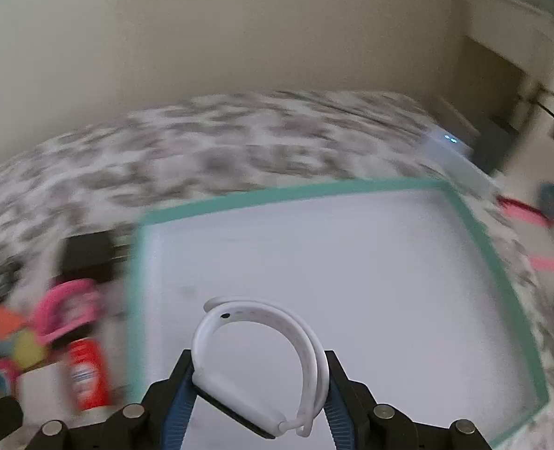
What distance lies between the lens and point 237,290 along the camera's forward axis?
0.205m

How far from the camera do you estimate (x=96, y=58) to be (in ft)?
1.189

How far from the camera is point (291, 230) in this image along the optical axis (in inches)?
9.53

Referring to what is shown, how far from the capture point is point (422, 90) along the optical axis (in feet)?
1.616

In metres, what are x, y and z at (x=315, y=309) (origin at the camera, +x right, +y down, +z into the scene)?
(0.027, 0.059, 0.196)

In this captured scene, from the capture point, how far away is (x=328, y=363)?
9.8cm

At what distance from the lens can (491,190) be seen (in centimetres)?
28.3

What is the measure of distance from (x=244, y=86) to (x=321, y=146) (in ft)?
0.738

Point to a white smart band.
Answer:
(263,363)

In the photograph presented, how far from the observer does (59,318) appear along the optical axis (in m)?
0.184

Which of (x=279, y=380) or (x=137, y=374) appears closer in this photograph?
(x=137, y=374)

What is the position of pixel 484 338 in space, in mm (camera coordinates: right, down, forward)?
(176, 82, 179)

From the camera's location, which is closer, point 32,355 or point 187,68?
point 32,355

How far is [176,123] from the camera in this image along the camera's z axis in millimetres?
375

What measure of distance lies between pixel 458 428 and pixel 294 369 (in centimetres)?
12.5

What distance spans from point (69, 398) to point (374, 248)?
0.266m

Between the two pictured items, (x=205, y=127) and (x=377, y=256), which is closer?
(x=377, y=256)
